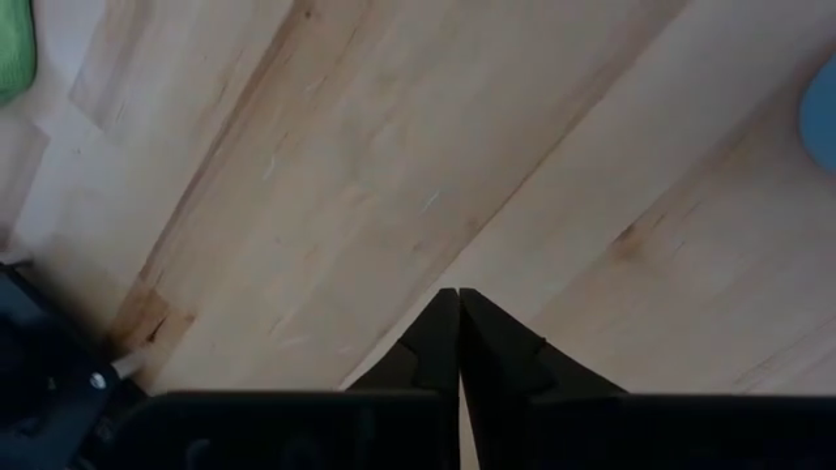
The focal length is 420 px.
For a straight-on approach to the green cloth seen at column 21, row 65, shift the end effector 0.24 m left and 0.07 m up.
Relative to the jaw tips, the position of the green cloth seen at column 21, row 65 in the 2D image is higher.
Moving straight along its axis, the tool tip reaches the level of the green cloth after 0.16 m.
